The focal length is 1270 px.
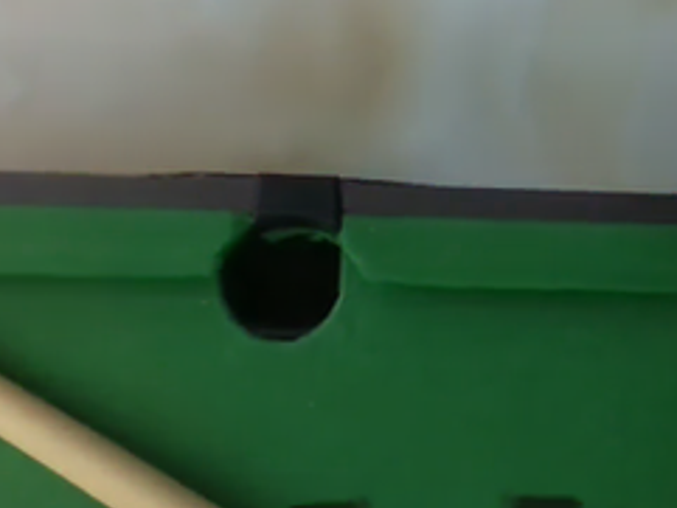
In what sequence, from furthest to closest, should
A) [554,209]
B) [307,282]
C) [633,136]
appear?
[633,136] → [307,282] → [554,209]

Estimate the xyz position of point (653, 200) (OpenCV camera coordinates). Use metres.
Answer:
(0.090, -0.015, 0.357)

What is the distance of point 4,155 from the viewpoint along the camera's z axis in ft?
1.411

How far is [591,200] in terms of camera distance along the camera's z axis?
35.7 centimetres

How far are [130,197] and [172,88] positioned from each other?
83mm

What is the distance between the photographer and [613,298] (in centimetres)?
37.0

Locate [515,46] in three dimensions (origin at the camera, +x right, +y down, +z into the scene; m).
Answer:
(0.061, -0.071, 0.429)

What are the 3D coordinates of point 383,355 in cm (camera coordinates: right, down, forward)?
(1.3, 2.9, 37.3)

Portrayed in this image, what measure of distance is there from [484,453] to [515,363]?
0.027 metres

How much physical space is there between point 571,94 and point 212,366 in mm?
155

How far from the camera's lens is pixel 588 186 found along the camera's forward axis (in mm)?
428

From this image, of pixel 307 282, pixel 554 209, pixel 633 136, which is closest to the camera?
pixel 554 209

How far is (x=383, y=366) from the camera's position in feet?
1.223

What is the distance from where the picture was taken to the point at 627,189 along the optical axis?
0.427 meters

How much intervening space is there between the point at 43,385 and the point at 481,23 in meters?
0.184

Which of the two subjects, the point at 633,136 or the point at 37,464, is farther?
the point at 633,136

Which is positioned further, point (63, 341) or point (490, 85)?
point (490, 85)

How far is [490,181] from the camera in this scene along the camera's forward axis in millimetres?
428

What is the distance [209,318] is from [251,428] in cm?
3.4

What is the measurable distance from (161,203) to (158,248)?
1.3 centimetres

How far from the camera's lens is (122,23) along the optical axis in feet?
1.414

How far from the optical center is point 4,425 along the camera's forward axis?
1.193ft

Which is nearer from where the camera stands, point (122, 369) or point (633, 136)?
point (122, 369)
